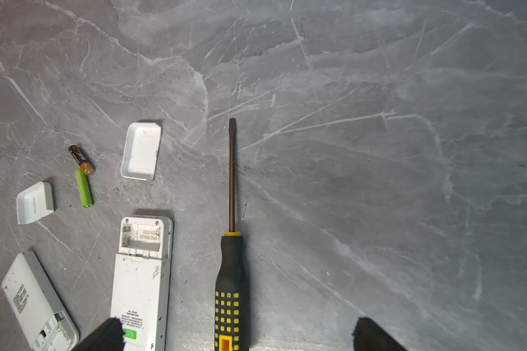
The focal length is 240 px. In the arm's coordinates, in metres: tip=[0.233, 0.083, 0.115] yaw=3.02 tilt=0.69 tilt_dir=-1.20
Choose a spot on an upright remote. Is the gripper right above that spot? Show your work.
Upright remote: pixel (142, 293)
Where the gripper would land: (282, 277)
Gap right in the image ≈ -0.126 m
Gap up in the image ≈ -0.018 m
Image right, in the arm's axes = (cos(yaw), sin(yaw)) = (cos(3.02), sin(3.02)) = (-0.993, 0.121)
Image up, in the arm's axes = (-sin(yaw), cos(yaw)) = (-0.121, -0.993)
Move = gap right × image right + gap up × image up = -0.126 × (-0.993, 0.121) + (-0.018) × (-0.121, -0.993) = (0.127, 0.003) m
Goal = tip + move = (0.233, 0.083) + (0.127, 0.003) = (0.360, 0.086) m
Distance to move = √(0.127² + 0.003²) = 0.127 m
Lined up (within 0.02 m)? 0.127 ≥ 0.02, so no
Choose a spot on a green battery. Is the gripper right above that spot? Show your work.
Green battery: pixel (84, 188)
Where the gripper would land: (282, 277)
Gap right in the image ≈ -0.220 m
Gap up in the image ≈ 0.080 m
Image right, in the arm's axes = (cos(yaw), sin(yaw)) = (cos(3.02), sin(3.02)) = (-0.993, 0.121)
Image up, in the arm's axes = (-sin(yaw), cos(yaw)) = (-0.121, -0.993)
Move = gap right × image right + gap up × image up = -0.220 × (-0.993, 0.121) + 0.080 × (-0.121, -0.993) = (0.209, -0.106) m
Goal = tip + move = (0.233, 0.083) + (0.209, -0.106) = (0.442, -0.023) m
Distance to move = √(0.209² + (-0.106)²) = 0.234 m
Lined up (within 0.02 m)? 0.234 ≥ 0.02, so no
